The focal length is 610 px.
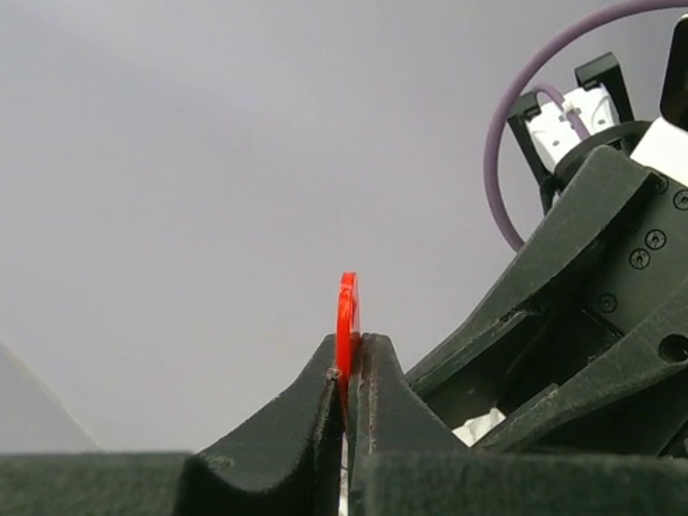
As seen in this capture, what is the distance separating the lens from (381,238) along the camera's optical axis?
2.668 ft

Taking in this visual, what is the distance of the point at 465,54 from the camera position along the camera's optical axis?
713 mm

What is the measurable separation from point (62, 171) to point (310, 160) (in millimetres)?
313

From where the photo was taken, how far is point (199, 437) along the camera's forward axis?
3.066 feet

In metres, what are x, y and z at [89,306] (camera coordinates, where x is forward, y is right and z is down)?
(0.873, -0.354, 0.069)

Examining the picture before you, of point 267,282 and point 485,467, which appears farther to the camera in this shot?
point 267,282

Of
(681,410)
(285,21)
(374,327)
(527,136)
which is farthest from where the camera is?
(374,327)

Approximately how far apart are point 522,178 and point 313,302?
0.327 m

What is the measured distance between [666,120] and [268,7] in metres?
0.587

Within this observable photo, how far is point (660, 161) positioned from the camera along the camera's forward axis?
19.6 cm

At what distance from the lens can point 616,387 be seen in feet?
0.523

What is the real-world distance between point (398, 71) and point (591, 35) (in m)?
0.231

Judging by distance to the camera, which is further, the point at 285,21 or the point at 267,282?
the point at 267,282

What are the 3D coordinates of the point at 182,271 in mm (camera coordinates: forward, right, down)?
(845, -218, 19)

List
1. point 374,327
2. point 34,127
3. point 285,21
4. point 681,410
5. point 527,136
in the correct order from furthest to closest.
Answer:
point 374,327
point 34,127
point 285,21
point 527,136
point 681,410

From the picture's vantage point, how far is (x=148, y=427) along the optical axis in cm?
96.0

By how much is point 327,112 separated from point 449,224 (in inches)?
8.38

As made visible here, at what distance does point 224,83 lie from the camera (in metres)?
0.739

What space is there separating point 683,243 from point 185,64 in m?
0.658

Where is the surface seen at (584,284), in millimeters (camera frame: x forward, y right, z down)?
(200, 81, 9)

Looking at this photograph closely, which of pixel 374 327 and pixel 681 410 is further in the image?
pixel 374 327

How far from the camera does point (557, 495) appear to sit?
0.031 metres

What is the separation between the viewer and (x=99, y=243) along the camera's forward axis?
2.730ft
